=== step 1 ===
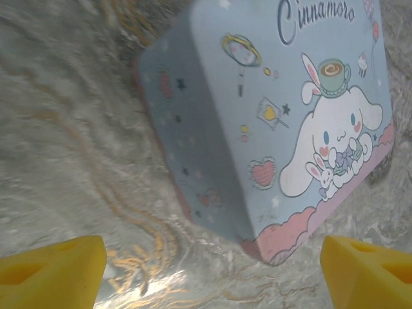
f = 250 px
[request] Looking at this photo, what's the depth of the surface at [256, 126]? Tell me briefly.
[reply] Maybe 11.8 cm.
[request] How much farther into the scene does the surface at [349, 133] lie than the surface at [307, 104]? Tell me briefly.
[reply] Something like 2.5 cm.
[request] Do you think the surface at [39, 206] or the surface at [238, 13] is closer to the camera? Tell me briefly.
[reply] I'd say the surface at [238, 13].
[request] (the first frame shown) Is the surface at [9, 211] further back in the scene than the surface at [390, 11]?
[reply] no
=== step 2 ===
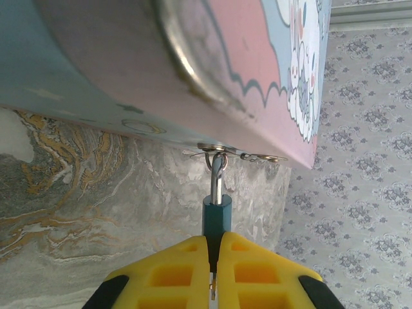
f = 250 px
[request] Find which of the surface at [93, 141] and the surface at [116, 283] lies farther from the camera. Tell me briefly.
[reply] the surface at [93, 141]
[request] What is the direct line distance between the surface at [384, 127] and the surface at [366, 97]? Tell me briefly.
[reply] About 8.1 cm, straight-line.
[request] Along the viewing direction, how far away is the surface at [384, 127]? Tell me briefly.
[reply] Close to 56.4 cm.
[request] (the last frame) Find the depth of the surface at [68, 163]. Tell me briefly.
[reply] The depth is 10.7 cm.
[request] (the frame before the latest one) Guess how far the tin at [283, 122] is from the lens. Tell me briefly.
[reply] 12.9 cm from the camera.
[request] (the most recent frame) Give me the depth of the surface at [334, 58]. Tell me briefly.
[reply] Its depth is about 62.9 cm.
